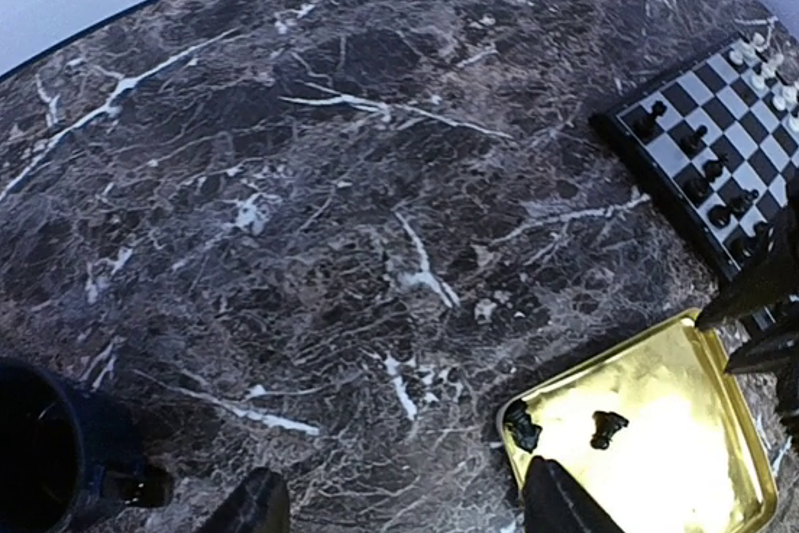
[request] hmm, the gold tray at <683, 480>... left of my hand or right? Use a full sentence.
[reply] Measured against the claw, the gold tray at <683, 480> lies right.
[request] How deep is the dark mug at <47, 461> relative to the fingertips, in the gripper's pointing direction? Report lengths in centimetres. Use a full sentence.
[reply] The dark mug at <47, 461> lies ahead of the gripper tips, along the gripper axis, by 8.3 centimetres.
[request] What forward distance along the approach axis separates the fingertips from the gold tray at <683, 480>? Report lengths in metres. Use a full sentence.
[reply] Only counting the approach direction, the gold tray at <683, 480> is forward of the fingertip plane by 0.108 metres.
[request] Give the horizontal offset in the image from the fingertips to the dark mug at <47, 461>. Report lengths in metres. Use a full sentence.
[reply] The left-right offset of the dark mug at <47, 461> with respect to the end effector is 0.212 metres left.
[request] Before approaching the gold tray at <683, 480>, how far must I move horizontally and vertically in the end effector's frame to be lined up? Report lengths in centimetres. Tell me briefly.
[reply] Shift 18.7 centimetres right and 17.2 centimetres down.
